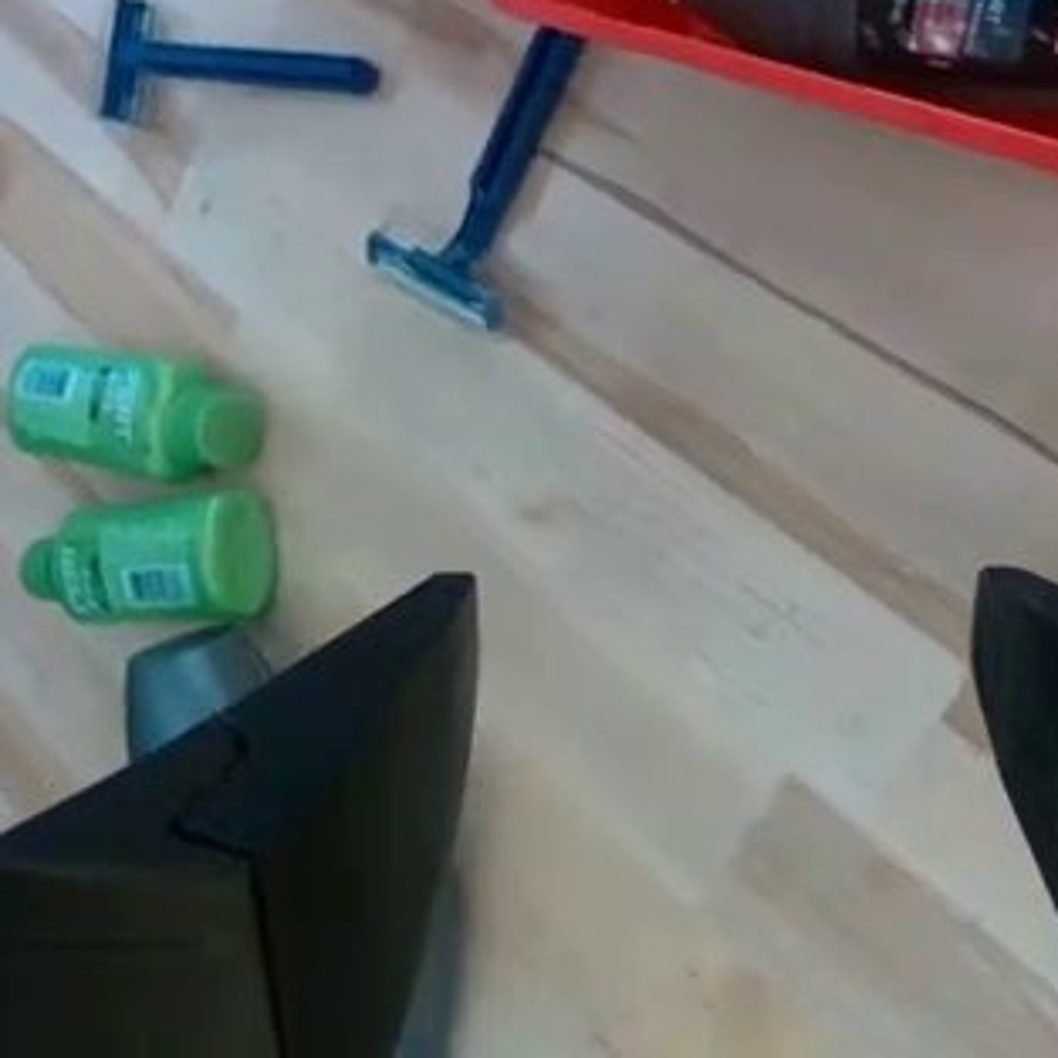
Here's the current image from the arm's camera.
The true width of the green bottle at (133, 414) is 3.5 centimeters.
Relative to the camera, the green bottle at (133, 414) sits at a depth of 32.2 centimeters.
